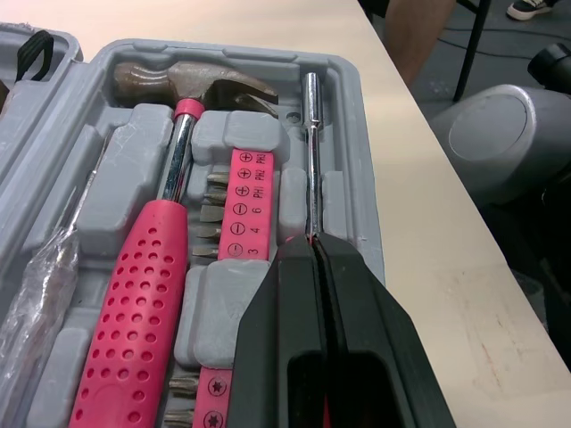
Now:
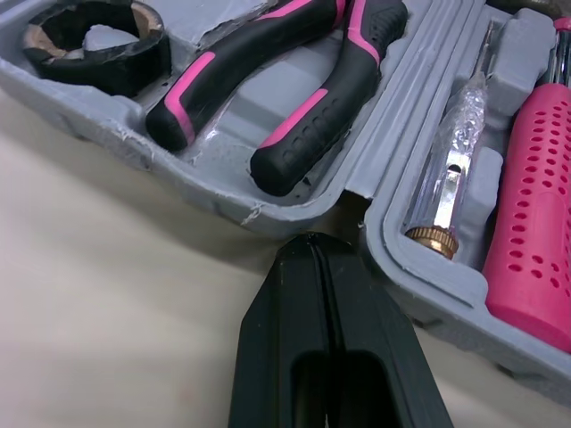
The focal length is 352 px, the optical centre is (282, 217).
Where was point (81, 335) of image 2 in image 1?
out of view
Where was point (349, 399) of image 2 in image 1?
on the gripper
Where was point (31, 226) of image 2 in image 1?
out of view
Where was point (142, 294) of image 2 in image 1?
out of view
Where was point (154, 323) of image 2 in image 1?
out of view
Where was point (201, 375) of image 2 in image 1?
out of view
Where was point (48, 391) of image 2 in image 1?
out of view
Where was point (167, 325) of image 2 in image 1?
out of view
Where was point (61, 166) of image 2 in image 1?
out of view
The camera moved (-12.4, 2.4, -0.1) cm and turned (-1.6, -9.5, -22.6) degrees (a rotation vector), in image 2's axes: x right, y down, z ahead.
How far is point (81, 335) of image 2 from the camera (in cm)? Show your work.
Same point in image 1: out of view, so can't triangulate
Estimated depth ≈ 8.1 cm
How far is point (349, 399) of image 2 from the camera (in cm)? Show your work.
Same point in image 1: it moves with the camera, so can't triangulate
Estimated depth ≈ 6.1 cm
